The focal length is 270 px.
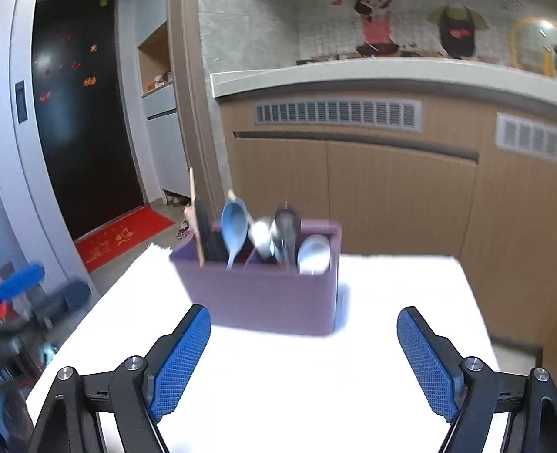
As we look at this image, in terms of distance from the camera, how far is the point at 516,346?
0.595m

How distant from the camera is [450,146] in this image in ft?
1.737

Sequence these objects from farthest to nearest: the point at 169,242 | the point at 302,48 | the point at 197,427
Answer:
the point at 169,242 → the point at 302,48 → the point at 197,427

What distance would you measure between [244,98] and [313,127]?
12.55 inches

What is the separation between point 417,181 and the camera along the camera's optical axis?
62.9 centimetres

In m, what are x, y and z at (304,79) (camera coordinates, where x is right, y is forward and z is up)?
(0.068, 0.696, 0.428)

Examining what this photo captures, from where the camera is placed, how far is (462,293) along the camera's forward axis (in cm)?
29.8

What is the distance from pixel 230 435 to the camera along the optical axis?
19.4cm

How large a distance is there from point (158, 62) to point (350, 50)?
1.640 meters

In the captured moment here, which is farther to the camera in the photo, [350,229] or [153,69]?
[153,69]

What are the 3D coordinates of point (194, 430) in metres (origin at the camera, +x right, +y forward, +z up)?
(-0.088, 0.199, -0.198)

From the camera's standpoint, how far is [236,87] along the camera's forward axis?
887 mm

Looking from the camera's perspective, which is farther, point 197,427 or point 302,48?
point 302,48

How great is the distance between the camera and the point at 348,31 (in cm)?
103.8

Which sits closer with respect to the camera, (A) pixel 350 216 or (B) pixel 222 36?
(A) pixel 350 216

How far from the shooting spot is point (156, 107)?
1.743 meters

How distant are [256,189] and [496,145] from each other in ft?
2.878

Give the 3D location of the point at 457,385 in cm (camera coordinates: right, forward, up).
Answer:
(5.2, 5.5, -4.7)

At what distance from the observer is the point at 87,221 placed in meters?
1.922

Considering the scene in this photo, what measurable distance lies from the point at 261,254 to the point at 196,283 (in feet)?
0.267

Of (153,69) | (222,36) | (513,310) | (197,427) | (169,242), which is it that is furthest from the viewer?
(153,69)

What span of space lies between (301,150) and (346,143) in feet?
0.564

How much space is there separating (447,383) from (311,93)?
807 mm
